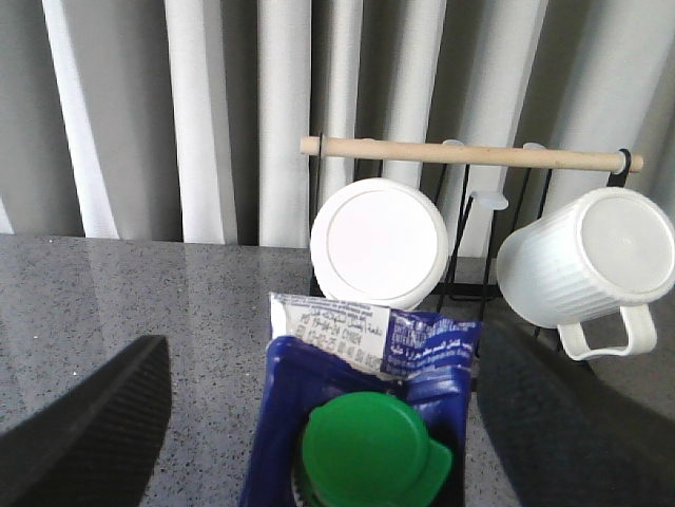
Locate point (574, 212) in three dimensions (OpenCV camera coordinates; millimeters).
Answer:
(147, -11, 323)

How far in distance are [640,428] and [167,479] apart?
0.316m

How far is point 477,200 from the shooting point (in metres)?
0.336

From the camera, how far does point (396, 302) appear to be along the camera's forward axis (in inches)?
12.00

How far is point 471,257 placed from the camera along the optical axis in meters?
0.571

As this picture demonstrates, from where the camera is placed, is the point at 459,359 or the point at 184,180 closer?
the point at 459,359

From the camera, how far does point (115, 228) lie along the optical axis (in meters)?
0.549

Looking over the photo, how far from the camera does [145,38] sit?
0.483 m

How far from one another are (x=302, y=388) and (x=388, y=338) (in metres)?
0.031

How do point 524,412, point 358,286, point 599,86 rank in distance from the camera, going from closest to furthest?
1. point 524,412
2. point 358,286
3. point 599,86

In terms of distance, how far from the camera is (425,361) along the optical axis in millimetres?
149

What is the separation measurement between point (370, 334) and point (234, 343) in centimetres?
29.8

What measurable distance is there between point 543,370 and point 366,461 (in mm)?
52

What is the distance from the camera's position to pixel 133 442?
0.087 m

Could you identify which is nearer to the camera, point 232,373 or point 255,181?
point 232,373

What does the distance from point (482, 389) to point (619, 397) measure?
3.2cm

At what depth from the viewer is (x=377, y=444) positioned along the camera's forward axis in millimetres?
122

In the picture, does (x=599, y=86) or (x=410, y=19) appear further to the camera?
(x=599, y=86)

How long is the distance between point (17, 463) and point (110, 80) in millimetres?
479

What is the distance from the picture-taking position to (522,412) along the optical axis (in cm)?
9.1

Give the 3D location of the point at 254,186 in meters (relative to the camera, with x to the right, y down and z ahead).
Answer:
(-0.089, -0.046, 0.548)

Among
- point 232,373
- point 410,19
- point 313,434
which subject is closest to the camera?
point 313,434

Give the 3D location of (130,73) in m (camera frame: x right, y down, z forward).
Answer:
(-0.195, -0.147, 0.488)
